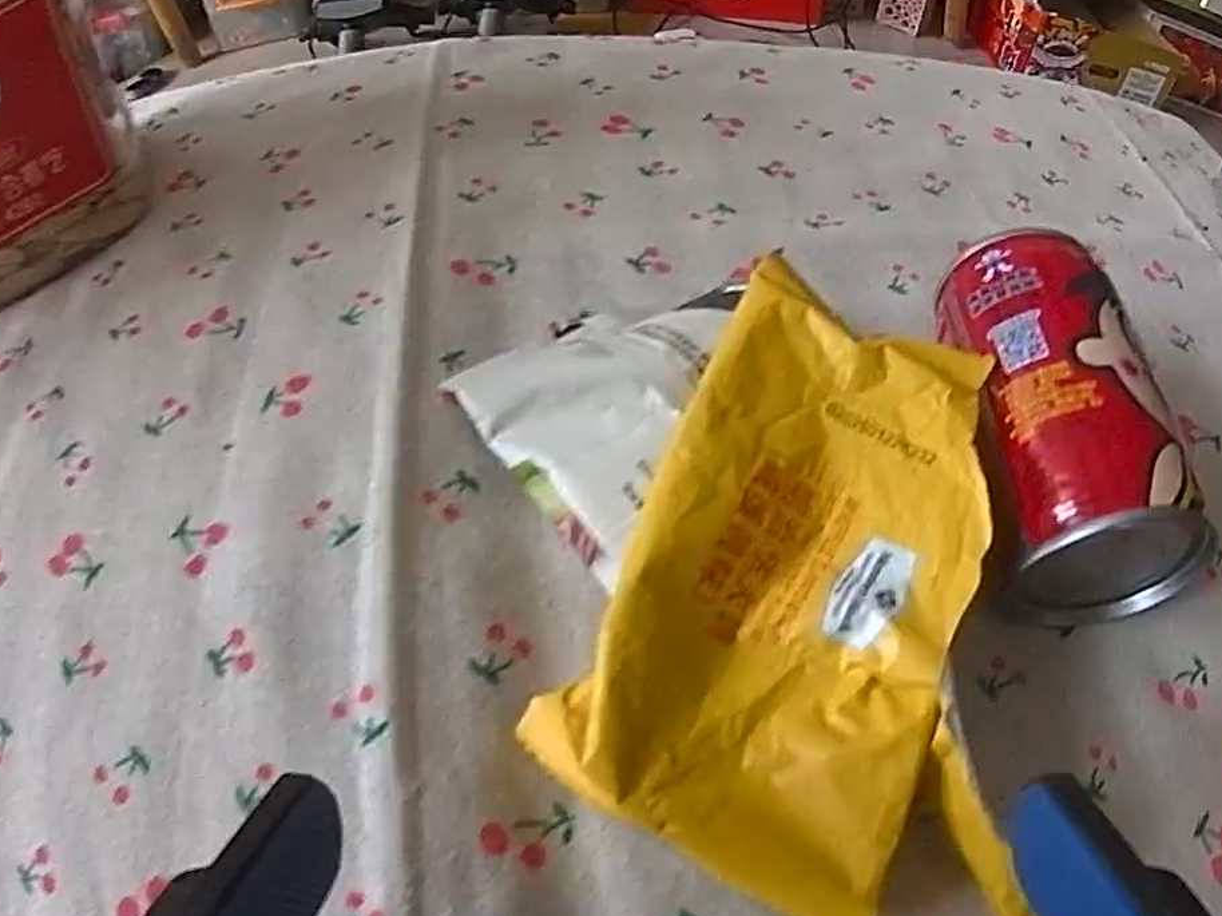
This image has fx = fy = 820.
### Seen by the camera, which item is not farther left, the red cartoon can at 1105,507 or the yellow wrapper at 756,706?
the red cartoon can

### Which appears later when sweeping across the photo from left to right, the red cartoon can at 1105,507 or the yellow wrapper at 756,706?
the red cartoon can

